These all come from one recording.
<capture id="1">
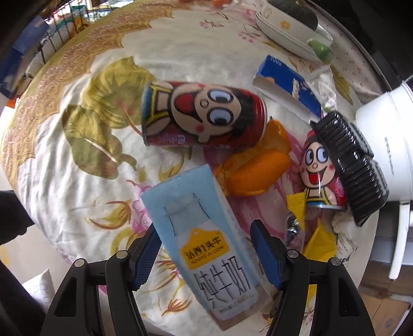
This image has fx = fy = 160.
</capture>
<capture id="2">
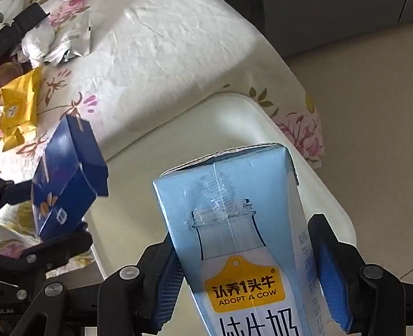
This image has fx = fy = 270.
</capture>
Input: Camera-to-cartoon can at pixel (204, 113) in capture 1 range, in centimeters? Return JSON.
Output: {"answer_cm": 9.3}
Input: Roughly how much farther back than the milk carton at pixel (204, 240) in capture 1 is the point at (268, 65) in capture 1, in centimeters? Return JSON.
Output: {"answer_cm": 5.0}
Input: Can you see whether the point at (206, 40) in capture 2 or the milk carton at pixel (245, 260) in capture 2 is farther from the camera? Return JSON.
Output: {"answer": "point at (206, 40) in capture 2"}
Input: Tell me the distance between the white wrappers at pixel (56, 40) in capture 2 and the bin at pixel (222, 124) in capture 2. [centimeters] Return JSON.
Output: {"answer_cm": 26.5}
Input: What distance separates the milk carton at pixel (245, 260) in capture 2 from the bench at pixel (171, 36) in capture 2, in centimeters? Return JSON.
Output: {"answer_cm": 26.0}
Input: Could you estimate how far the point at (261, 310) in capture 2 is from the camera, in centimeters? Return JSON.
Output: {"answer_cm": 8.7}
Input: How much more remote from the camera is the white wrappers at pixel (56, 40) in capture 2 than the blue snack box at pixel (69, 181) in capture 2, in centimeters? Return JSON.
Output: {"answer_cm": 15.1}
